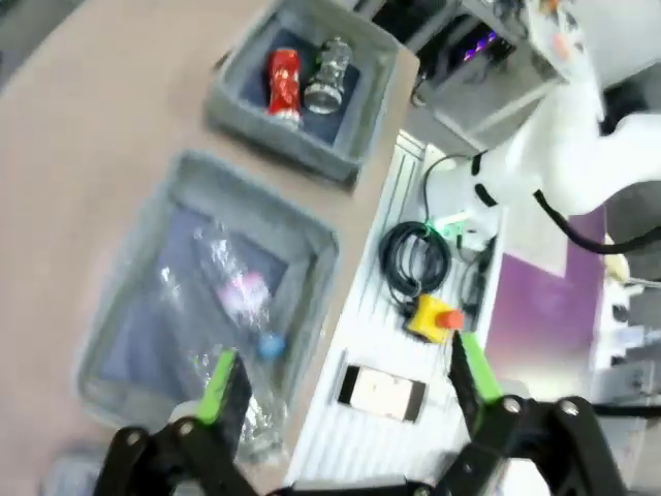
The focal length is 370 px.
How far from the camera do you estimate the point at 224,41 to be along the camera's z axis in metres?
0.522

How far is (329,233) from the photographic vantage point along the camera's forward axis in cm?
44.9

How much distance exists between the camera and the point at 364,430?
0.642 m

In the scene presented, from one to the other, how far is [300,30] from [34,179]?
1.585ft

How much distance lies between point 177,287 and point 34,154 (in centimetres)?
26.6

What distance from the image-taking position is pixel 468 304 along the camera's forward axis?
2.648 feet

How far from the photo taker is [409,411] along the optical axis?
57.7 cm

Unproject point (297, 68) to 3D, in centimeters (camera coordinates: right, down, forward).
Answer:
(-4.9, -27.7, 51.6)

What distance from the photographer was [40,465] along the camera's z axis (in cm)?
29.3

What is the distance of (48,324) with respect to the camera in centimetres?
34.2

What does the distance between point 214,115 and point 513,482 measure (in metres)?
0.857

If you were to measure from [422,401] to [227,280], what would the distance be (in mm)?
387

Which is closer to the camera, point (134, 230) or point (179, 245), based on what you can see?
point (134, 230)

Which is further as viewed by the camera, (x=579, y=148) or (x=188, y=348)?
(x=579, y=148)

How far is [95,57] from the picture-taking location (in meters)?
0.421

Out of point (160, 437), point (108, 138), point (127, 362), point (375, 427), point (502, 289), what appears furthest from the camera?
point (502, 289)

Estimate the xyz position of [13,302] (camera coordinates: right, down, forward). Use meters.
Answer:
(-0.372, 0.057, 0.325)

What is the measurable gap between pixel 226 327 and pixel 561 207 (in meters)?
0.529

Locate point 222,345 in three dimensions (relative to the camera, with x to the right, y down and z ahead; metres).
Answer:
(-0.130, 0.111, 0.432)

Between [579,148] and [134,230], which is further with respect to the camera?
[579,148]

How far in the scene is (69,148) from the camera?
0.388 m

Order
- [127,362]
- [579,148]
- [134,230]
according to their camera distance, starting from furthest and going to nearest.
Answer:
[579,148] > [127,362] > [134,230]

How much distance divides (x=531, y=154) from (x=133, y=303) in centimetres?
64.5
